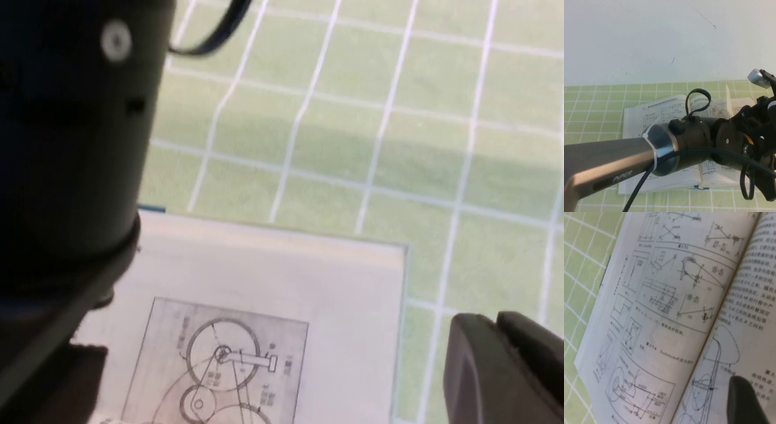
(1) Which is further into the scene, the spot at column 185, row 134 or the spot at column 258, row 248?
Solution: The spot at column 185, row 134 sits farther back.
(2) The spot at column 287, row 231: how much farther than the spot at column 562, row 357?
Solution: About 15.6 centimetres further away.
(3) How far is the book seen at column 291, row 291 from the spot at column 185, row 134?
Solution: 10.4 centimetres or so.
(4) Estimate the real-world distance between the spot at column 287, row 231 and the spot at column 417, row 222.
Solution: I'd say 5.8 centimetres.
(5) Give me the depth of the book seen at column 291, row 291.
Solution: I'd say 22.2 centimetres.
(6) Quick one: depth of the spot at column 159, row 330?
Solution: Approximately 22.5 centimetres.
